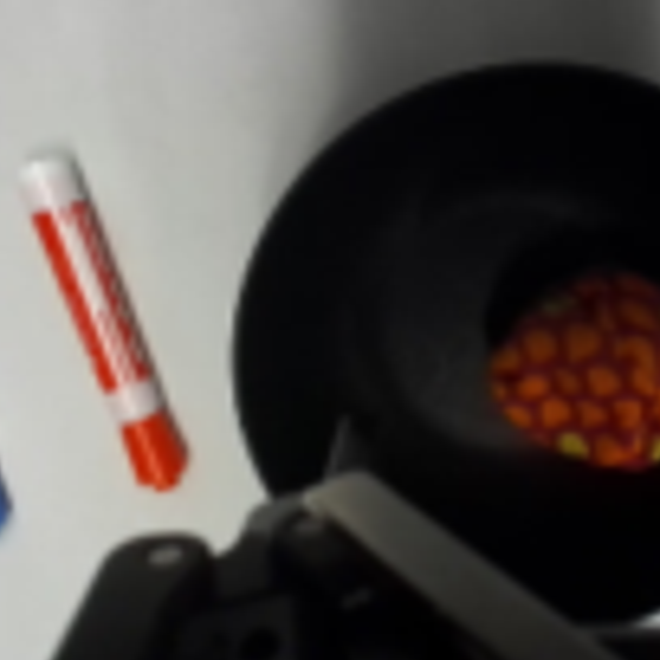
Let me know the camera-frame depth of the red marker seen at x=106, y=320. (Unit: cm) Depth: 28.4 cm.
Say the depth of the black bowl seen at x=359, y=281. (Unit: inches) It's about 10.8 in away.
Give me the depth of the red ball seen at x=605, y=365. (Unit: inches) Approximately 8.9 in.
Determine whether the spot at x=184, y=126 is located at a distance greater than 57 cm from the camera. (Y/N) N
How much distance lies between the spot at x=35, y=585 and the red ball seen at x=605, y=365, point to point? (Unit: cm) Estimated: 23.4 cm.
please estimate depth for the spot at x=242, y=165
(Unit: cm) The camera is 28.3 cm from the spot at x=242, y=165.
